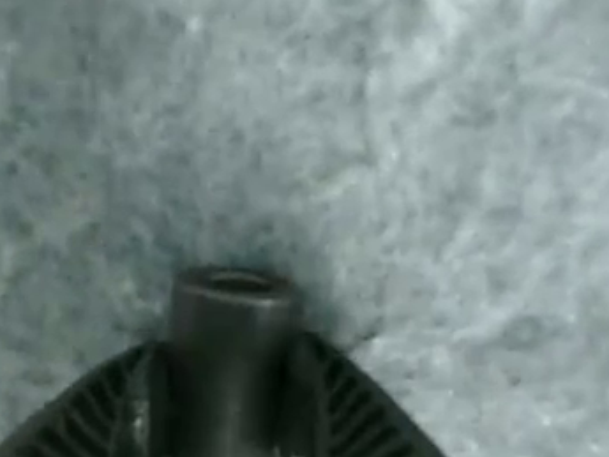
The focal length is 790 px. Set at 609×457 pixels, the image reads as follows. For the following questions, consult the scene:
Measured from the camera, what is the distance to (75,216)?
0.437ft

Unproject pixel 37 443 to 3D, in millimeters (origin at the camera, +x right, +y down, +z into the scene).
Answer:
(-32, 26, 94)

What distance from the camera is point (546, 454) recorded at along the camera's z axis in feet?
0.422

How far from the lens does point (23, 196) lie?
5.25 inches

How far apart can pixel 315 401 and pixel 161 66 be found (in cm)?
5.8

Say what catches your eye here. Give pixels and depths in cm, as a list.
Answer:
- dark sleeve (228,397): 11.5 cm

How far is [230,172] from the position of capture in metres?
0.128

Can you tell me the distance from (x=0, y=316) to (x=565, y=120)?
0.099 m

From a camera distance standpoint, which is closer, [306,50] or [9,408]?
[306,50]

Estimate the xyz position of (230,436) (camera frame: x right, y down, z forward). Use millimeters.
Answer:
(-11, 30, 116)

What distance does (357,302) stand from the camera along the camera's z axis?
130mm

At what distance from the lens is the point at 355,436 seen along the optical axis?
0.103 metres

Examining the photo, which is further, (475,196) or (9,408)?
(9,408)

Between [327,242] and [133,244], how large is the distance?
0.108ft

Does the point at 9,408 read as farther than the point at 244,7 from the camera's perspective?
Yes

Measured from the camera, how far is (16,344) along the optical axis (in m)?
0.140

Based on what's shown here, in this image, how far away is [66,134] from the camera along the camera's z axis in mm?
130

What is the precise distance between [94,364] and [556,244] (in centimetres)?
8.0
